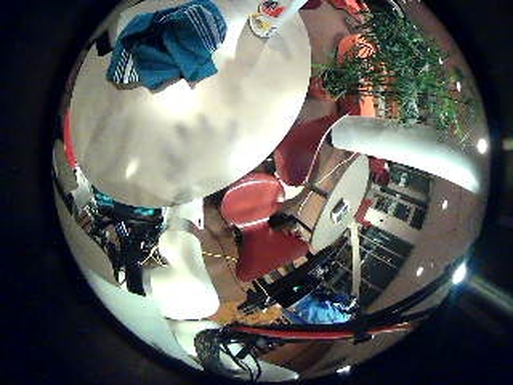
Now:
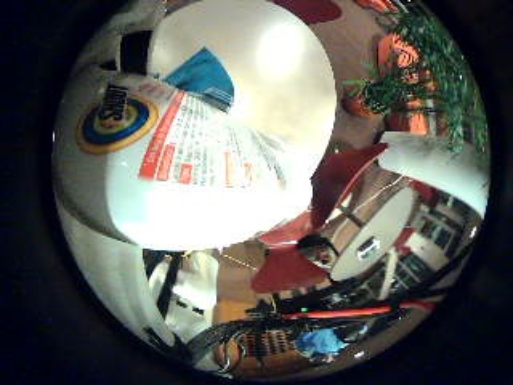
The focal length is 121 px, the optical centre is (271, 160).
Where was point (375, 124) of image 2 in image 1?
[330, 108]
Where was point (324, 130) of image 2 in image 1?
[302, 83]
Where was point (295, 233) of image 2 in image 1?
[267, 208]
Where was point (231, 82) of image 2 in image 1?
[225, 26]
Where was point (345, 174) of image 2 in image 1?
[316, 132]
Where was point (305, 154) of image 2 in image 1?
[287, 101]
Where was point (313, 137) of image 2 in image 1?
[294, 86]
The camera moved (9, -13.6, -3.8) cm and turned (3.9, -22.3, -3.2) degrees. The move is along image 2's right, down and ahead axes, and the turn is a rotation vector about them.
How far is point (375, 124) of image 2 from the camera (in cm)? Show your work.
Match in image 1: (330, 108)
Lens distortion: too large to triangulate
Depth by eye ≈ 124.4 cm
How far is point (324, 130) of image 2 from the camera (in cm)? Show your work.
Match in image 1: (302, 83)
Lens distortion: too large to triangulate
Depth by eye ≈ 35.1 cm
